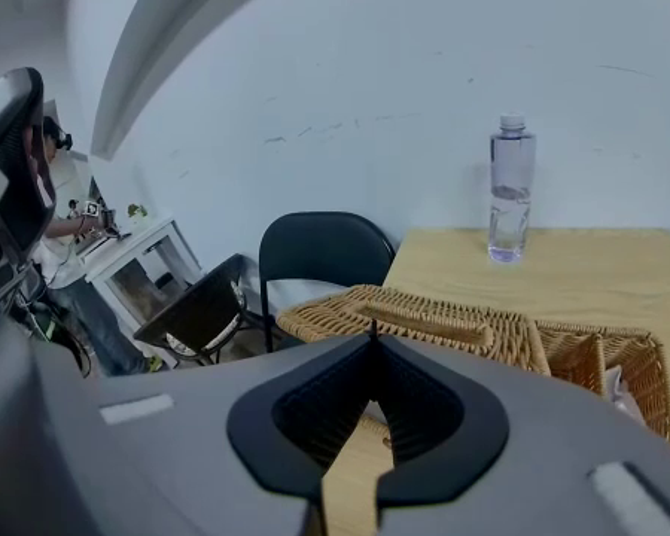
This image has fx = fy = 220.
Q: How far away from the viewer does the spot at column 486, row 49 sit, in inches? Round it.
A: roughly 8 in
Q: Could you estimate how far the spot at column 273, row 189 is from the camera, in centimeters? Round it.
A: roughly 63 cm
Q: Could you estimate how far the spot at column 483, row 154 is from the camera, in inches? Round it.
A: roughly 12 in
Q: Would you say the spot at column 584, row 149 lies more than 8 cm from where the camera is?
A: yes
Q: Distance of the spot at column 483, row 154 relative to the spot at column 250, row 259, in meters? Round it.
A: roughly 0.92 m
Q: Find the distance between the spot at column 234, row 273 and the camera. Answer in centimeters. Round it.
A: roughly 93 cm
